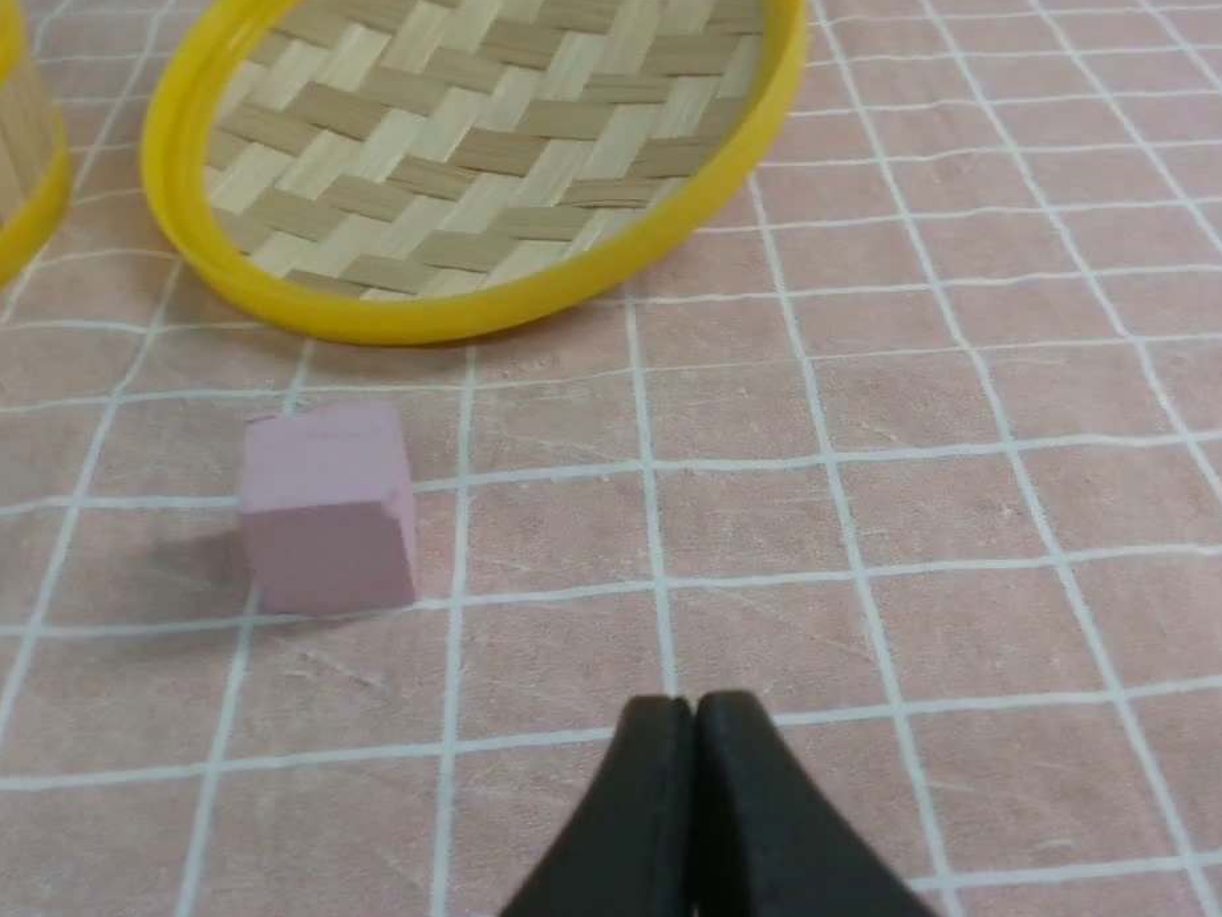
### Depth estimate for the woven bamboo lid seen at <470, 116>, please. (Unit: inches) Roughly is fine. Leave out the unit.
17

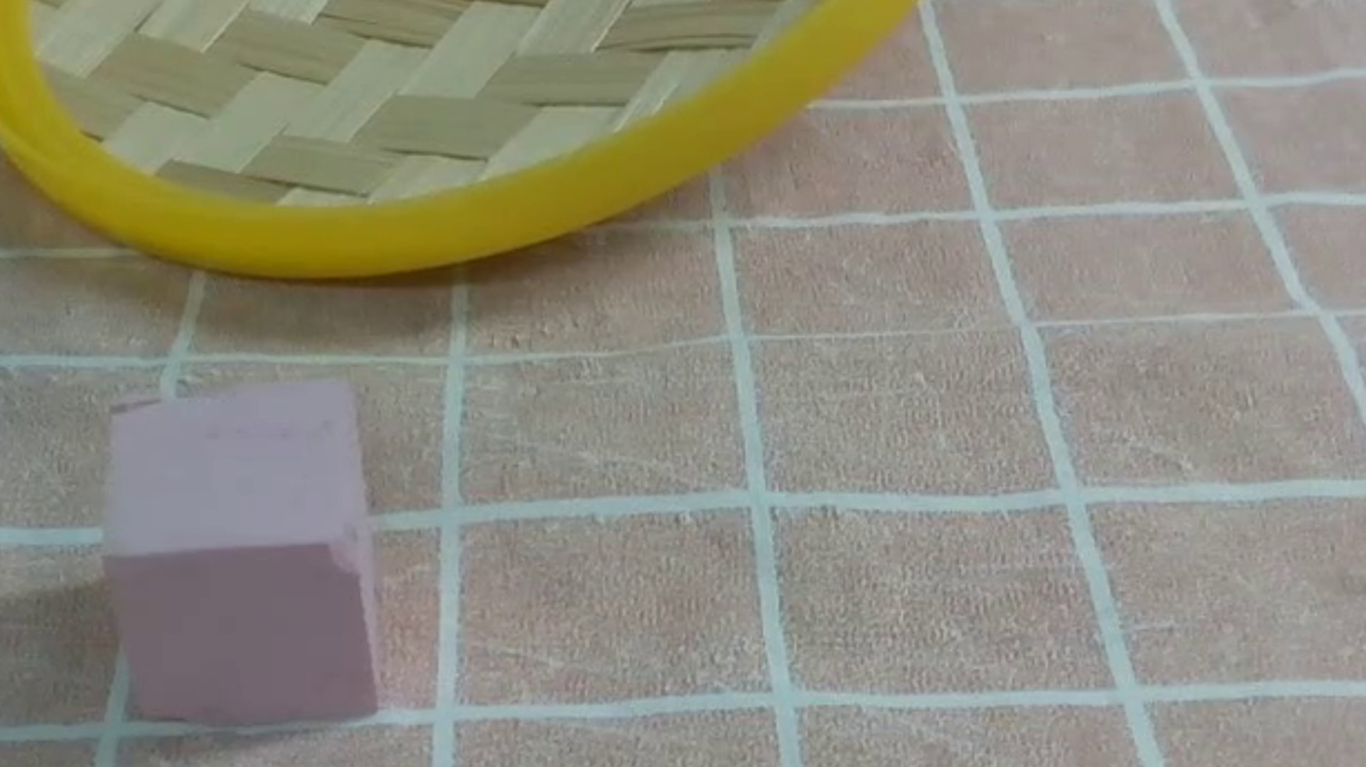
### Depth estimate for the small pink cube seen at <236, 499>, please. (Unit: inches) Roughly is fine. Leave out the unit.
11

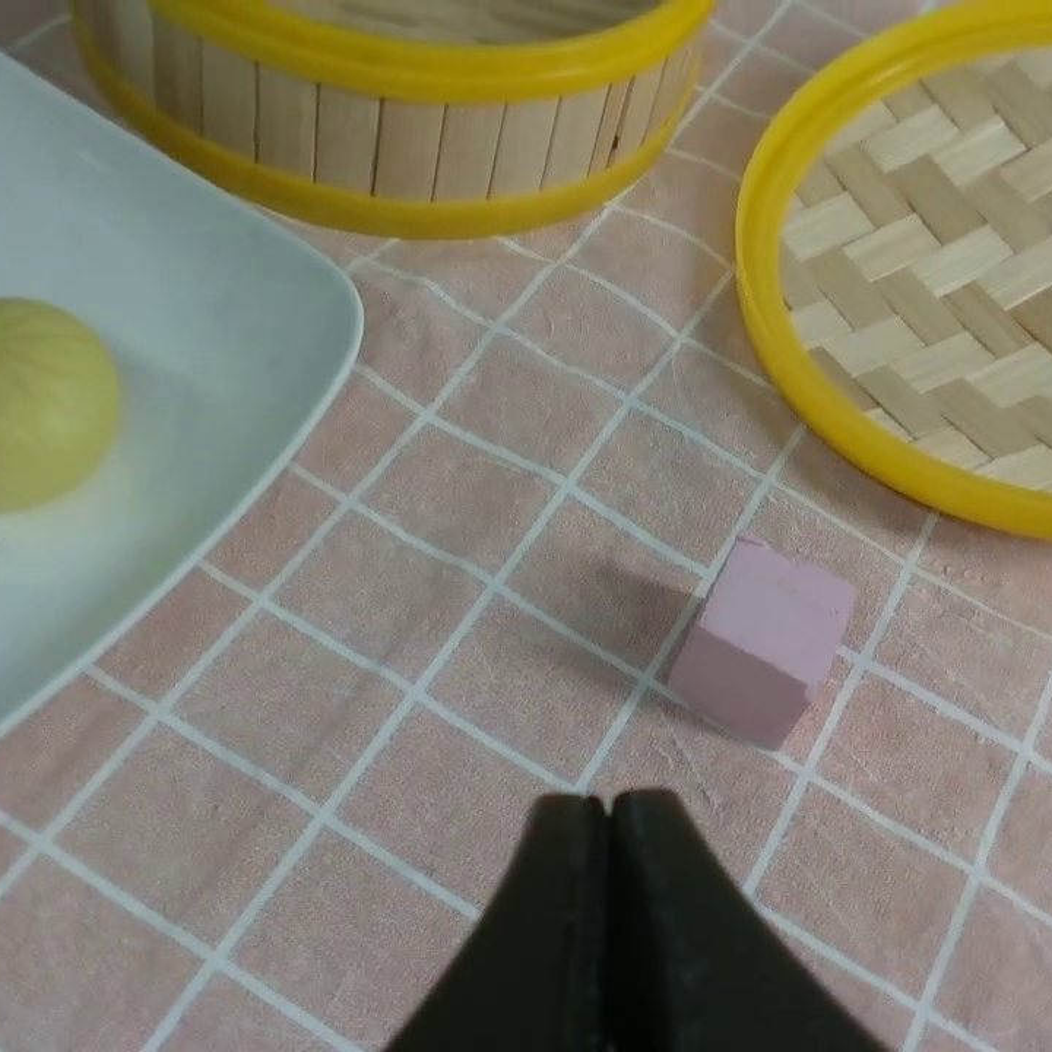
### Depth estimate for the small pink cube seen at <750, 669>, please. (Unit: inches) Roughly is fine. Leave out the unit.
13

